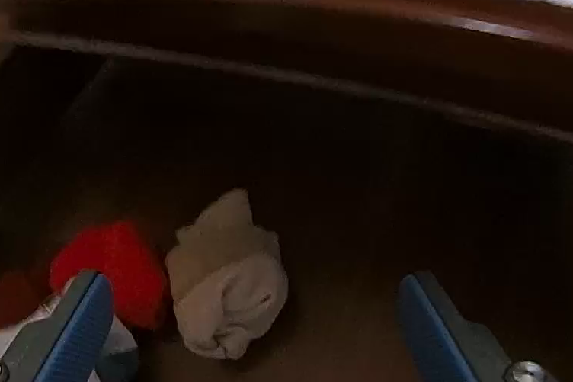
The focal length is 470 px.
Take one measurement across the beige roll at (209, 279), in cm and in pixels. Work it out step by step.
Real size ≈ 5.1 cm
Edge pixels: (169, 290), (282, 262)
Apparent size = √((282 − 169)² + (290 − 262)²) = 116 px
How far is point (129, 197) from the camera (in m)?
0.280
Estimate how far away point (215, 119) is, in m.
0.298
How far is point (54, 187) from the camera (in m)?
0.301
